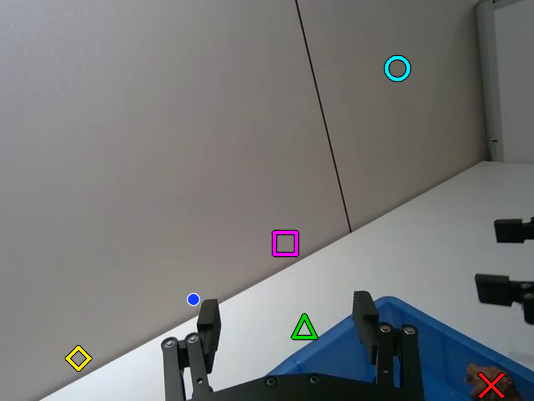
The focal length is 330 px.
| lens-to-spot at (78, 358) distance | 46 cm. |
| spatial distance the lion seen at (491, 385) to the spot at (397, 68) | 58 cm. |
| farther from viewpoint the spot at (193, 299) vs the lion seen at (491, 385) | The spot at (193, 299). |
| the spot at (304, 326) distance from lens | 44 cm. |
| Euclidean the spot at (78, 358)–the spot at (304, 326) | 32 cm. |
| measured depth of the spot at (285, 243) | 60 cm. |
